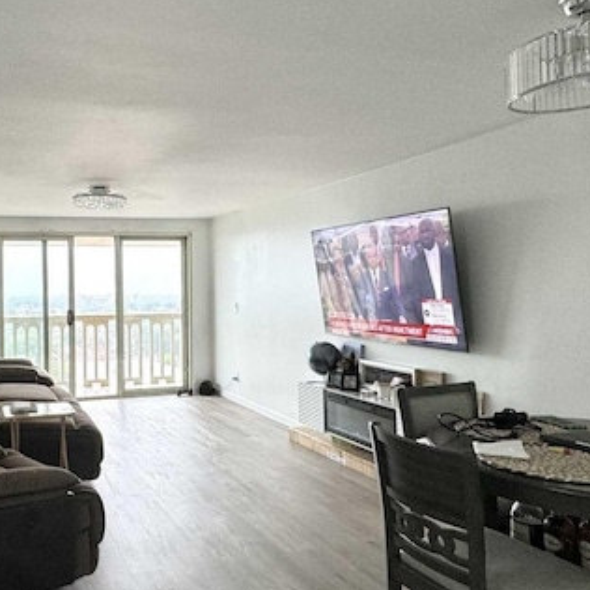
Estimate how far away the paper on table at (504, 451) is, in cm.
209.8
